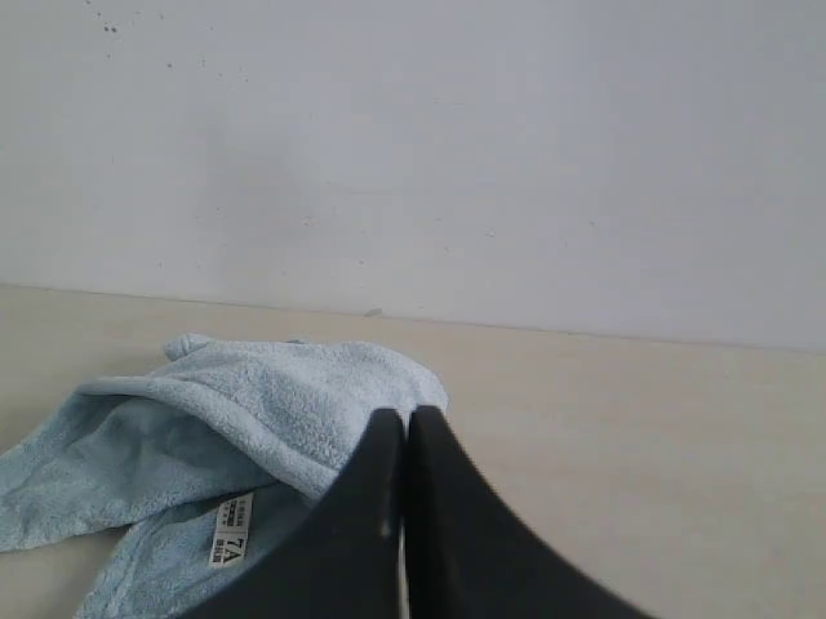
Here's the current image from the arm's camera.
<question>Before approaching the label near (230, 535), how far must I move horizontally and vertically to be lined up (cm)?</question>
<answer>Left 11.2 cm, down 22.2 cm</answer>
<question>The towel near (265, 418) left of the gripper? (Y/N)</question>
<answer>Y</answer>
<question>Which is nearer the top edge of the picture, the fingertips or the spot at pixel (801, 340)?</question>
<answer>The spot at pixel (801, 340)</answer>
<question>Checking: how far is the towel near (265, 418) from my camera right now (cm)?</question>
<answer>Roughly 43.9 cm</answer>
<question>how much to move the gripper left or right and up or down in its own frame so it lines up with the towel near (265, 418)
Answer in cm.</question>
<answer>Left 9.6 cm, down 16.8 cm</answer>
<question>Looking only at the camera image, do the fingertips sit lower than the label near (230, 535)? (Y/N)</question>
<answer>N</answer>
